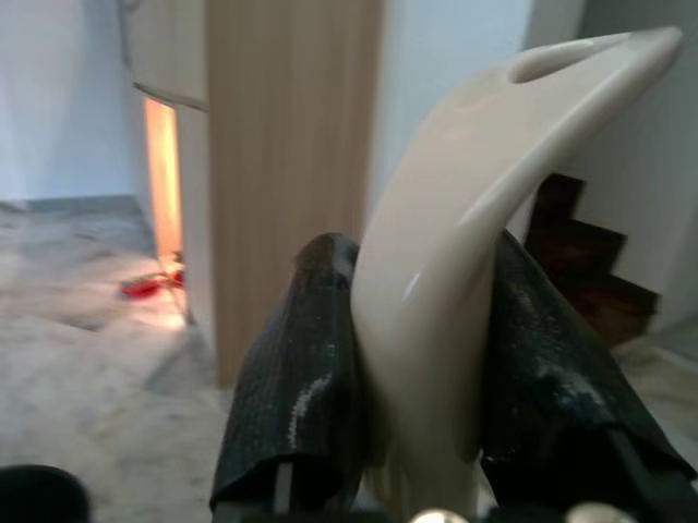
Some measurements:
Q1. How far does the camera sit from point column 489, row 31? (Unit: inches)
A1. 33.9

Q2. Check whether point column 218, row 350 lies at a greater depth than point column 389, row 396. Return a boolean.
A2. True

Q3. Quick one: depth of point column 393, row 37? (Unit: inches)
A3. 40.8

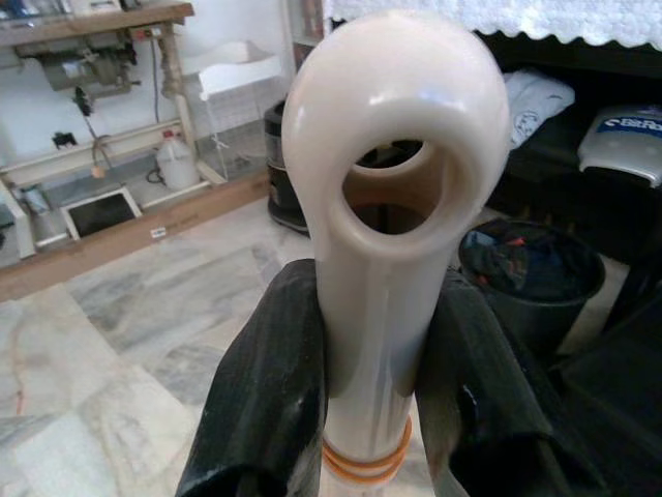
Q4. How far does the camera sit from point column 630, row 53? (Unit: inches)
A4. 29.6

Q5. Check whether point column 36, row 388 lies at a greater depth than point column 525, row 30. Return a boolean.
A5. True

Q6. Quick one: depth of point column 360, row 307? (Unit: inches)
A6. 2.7

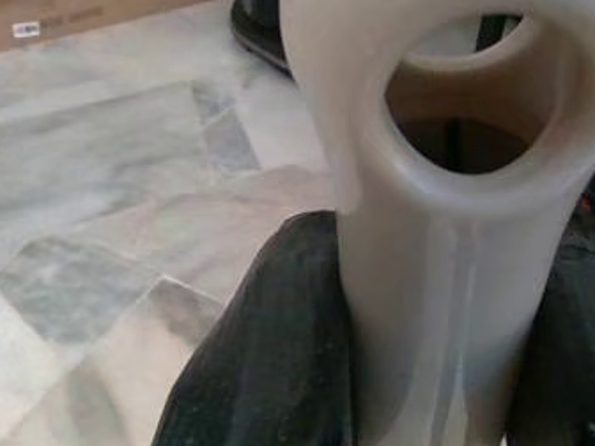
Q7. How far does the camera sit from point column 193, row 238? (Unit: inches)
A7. 43.7

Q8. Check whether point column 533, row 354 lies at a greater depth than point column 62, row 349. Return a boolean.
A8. False

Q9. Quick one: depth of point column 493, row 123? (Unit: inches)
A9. 2.6

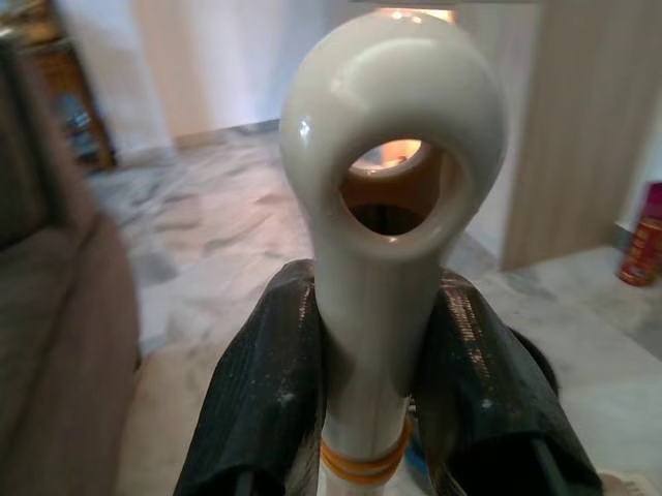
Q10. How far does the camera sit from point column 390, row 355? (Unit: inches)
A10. 2.8

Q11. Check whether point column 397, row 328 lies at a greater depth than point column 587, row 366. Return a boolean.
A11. False

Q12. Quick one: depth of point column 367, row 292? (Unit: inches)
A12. 2.5

